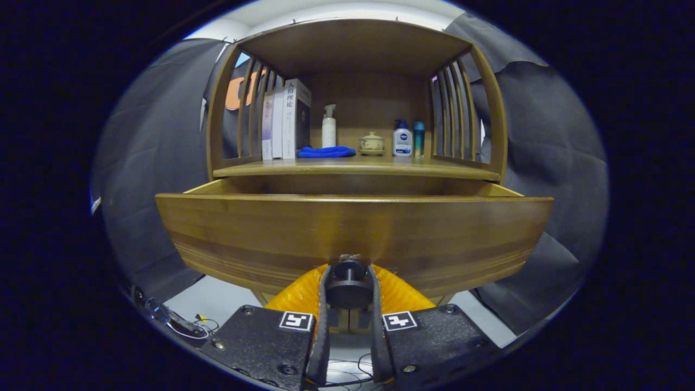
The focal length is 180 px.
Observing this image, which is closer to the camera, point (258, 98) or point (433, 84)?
point (258, 98)

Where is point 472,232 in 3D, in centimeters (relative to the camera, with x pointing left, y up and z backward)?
(-11.2, -3.7, -13.1)

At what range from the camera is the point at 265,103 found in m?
0.368

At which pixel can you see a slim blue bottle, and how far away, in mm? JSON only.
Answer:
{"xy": [419, 138], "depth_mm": 514}

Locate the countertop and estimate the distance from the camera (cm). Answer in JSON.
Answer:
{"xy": [356, 167], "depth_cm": 24.0}

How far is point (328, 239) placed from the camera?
0.433ft

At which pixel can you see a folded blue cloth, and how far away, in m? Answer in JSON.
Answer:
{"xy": [326, 151], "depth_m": 0.436}

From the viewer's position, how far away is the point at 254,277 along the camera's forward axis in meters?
0.146

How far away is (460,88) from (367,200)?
1.471ft

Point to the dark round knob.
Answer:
(348, 285)

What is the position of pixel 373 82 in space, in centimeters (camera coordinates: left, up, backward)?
(-7.3, 46.0, -47.5)

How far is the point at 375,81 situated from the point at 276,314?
683 millimetres

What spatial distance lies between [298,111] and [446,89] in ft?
1.445

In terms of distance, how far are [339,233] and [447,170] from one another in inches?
7.95

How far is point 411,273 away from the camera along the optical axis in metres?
0.144

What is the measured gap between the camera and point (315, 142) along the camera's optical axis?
1.817ft

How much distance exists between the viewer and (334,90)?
1.606 feet

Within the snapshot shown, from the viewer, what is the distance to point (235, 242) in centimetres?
13.4

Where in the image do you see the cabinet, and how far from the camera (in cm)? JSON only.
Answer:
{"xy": [356, 103], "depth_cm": 50.6}

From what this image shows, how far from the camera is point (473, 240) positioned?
134 millimetres

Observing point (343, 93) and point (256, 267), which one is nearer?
point (256, 267)

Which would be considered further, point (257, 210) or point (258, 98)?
point (258, 98)

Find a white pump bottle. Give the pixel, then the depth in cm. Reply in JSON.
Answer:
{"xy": [329, 127], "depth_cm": 49.6}
